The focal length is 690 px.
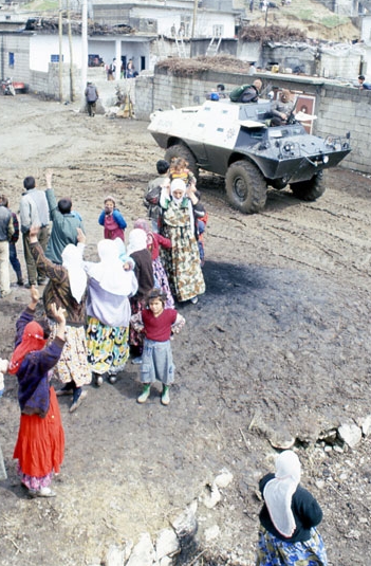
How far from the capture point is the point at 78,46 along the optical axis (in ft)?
94.2

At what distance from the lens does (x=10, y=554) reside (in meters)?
4.36

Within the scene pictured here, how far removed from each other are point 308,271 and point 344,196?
423 cm

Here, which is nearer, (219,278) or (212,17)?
(219,278)

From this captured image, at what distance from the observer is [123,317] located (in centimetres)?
594

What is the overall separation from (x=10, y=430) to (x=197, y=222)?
3224 mm

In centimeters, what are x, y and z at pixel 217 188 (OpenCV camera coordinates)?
(60, -179, 1302)

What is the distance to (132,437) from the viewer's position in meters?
5.59

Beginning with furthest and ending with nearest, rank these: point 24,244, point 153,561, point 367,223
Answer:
point 367,223, point 24,244, point 153,561

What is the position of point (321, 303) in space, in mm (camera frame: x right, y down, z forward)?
(1580, 232, 7981)

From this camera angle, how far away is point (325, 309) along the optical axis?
7.84 m

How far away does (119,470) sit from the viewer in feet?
17.0

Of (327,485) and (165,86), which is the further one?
(165,86)

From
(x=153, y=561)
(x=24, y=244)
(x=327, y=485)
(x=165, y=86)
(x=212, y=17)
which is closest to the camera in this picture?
(x=153, y=561)

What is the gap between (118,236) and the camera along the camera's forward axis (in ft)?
25.2

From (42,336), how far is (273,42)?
21.1 metres

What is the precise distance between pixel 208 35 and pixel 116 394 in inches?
1276

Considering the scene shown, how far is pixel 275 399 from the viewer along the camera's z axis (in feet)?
21.0

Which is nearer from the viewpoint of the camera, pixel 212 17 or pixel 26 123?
pixel 26 123

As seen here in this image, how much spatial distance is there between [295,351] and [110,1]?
35629mm

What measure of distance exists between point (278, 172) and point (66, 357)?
20.1 ft

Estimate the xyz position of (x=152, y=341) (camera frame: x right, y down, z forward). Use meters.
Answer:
(-0.27, 0.48, 5.76)

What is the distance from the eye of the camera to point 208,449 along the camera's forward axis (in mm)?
5670
